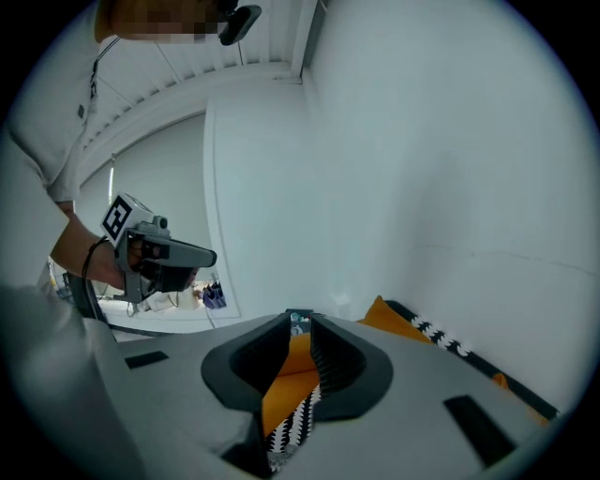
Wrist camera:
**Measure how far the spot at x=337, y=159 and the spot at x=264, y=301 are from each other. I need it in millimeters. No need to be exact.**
~1298 mm

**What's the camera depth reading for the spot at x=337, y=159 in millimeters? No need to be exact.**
~875 mm

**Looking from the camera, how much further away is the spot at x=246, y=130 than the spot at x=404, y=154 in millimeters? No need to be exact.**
~672 mm

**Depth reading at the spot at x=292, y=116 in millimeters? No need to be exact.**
~1111 mm

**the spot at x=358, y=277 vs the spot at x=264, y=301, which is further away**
The spot at x=264, y=301

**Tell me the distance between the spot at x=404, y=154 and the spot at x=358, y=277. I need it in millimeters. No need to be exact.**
~687 mm

